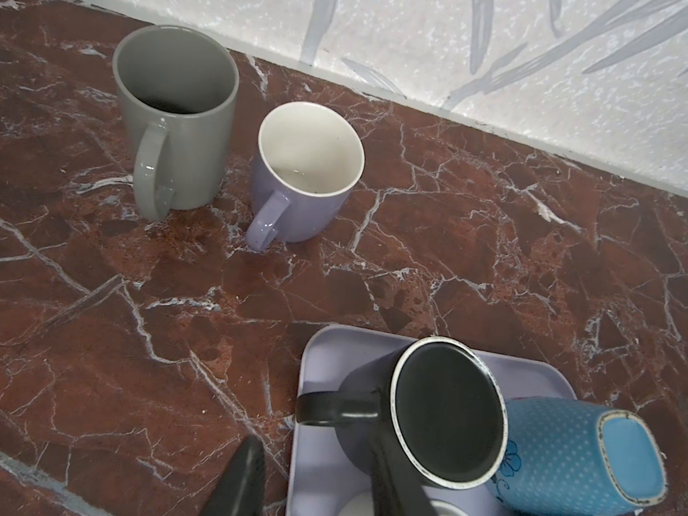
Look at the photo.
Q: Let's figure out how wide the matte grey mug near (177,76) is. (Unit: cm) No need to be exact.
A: Looks like 7 cm.
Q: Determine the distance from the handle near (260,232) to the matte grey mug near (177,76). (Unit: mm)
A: The distance is about 136 mm.
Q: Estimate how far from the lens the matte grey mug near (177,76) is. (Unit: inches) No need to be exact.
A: About 12 in from the camera.
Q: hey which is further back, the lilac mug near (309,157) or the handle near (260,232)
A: The lilac mug, it's more distant.
